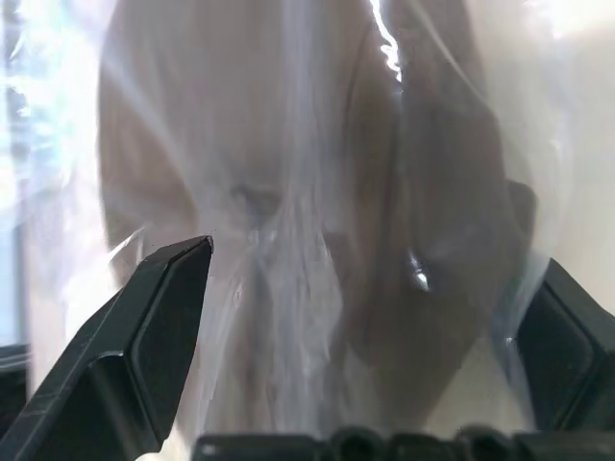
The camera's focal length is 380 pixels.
Query: Give me the depth of point [278, 177]. [centimeters] Just the number.
Result: 11.6
Query: What's the camera-distance offset of point [272, 161] beyond point [143, 324] (centimeters)? Just the number.
Result: 5.2
Query: Which object, point [266, 224] or point [201, 441], has more distance to the camera?
Result: point [266, 224]
Query: Let me know the depth of point [93, 342]. [centimeters] Just the number.
Result: 6.1
Query: Quick one: depth of point [126, 337] (centimeters)? Just the number.
Result: 6.1
Query: I'd like to know the distance between point [126, 337] and point [266, 224]. [centimeters] Just the number.
Result: 6.5
